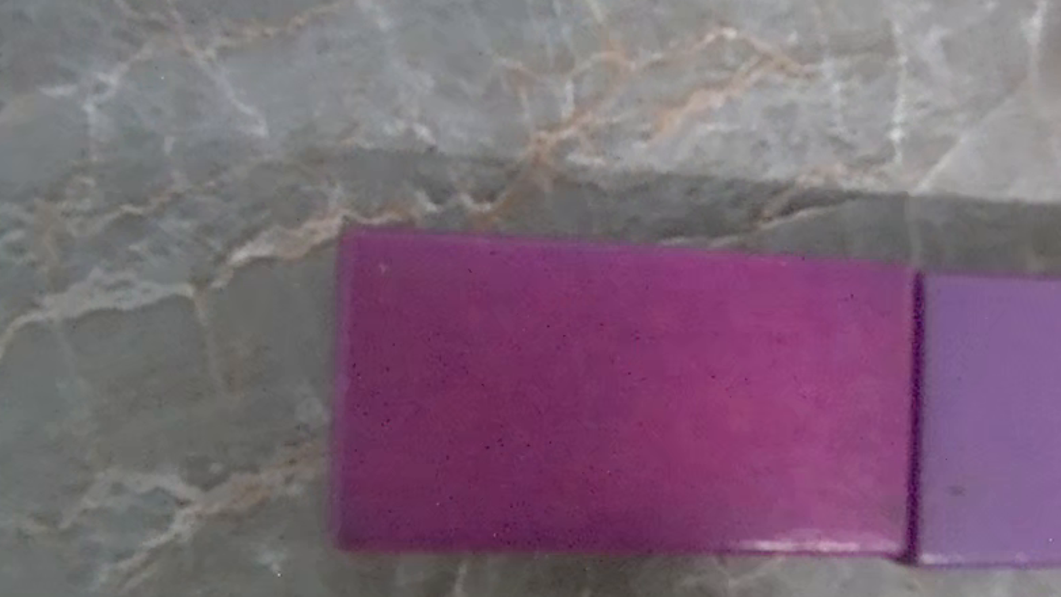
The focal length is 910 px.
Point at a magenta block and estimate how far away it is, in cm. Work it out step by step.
Location: (590, 398)
Opposite edges: (337, 388), (912, 402)
Size in pixels = √((912 − 337)² + (402 − 388)²) = 575 px
True size ≈ 5.8 cm
Depth = focal length × true size / size in pixels = 910 × 5.8 / 575 = 9.2 cm
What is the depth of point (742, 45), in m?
0.107
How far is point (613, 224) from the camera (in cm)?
10.4
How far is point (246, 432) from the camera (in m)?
0.097
